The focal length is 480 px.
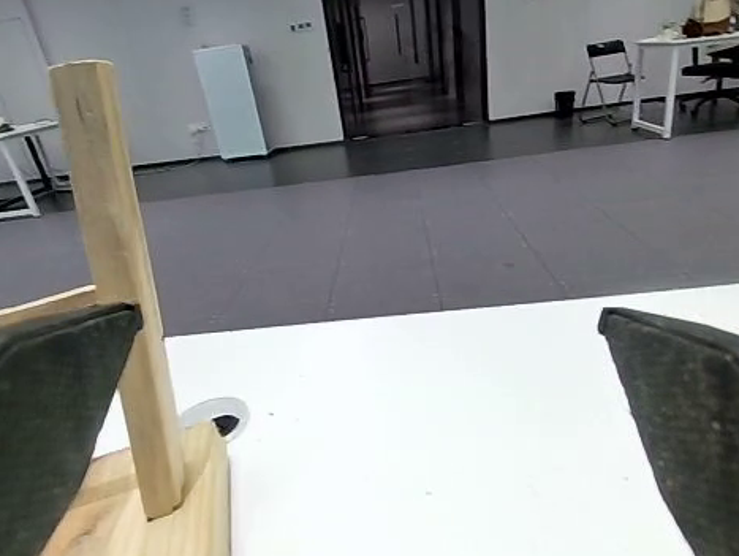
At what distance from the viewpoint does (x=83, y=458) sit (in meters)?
0.079

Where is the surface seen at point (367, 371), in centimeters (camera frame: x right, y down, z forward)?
(-0.1, 7.4, 37.9)

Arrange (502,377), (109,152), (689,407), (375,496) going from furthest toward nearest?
(502,377) → (375,496) → (109,152) → (689,407)

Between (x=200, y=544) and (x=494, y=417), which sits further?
(x=494, y=417)

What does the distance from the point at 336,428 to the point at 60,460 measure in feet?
0.869

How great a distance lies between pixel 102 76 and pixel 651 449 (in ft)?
0.763

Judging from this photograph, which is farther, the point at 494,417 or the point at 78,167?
the point at 494,417

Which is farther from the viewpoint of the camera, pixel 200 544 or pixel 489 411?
pixel 489 411

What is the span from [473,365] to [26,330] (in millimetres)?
332

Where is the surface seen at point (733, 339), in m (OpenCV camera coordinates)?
(0.051, 0.009, 0.067)

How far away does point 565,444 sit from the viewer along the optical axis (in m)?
0.286

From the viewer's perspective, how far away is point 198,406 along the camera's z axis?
1.212ft

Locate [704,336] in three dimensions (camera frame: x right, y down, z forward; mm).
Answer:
(49, 9, 70)

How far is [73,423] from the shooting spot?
0.076m

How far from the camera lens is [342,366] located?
1.281 ft

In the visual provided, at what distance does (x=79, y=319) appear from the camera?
0.080 meters

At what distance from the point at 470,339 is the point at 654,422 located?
0.325 m

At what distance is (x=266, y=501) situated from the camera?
0.276 metres

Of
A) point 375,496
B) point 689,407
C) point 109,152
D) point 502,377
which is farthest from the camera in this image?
point 502,377

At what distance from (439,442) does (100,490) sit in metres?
0.205

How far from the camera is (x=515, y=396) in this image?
0.330 m

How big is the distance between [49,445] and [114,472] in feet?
0.875

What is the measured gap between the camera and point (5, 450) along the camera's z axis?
6.1 centimetres
